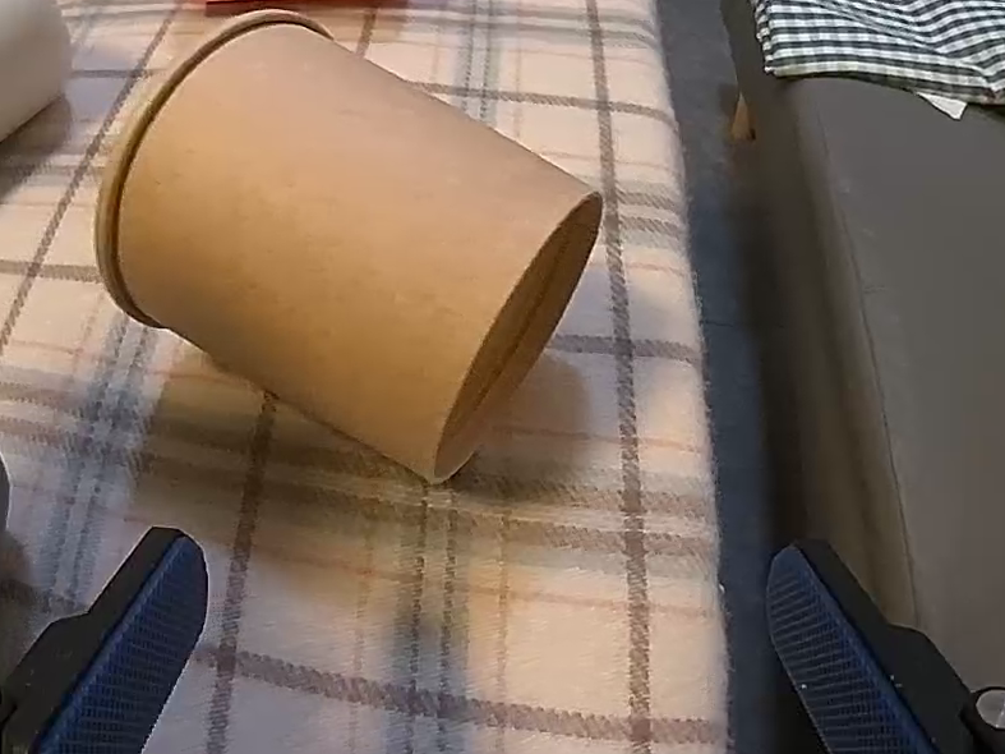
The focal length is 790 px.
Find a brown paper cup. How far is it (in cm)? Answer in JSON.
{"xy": [351, 243], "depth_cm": 14.4}
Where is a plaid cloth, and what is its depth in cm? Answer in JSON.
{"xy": [962, 18], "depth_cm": 66.3}
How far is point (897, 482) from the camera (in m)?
0.433
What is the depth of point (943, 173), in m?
0.580
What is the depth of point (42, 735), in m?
0.061
